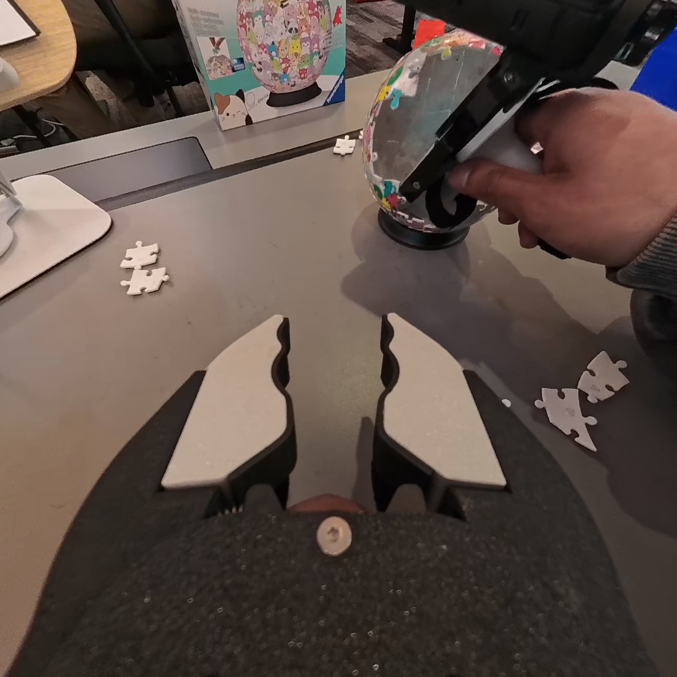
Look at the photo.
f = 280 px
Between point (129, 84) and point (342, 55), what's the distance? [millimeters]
1473 mm

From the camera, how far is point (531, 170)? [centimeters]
16.4 cm

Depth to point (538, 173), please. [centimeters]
16.3 cm

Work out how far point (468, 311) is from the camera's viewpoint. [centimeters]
23.3 cm

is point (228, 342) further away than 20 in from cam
No

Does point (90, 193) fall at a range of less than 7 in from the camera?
No

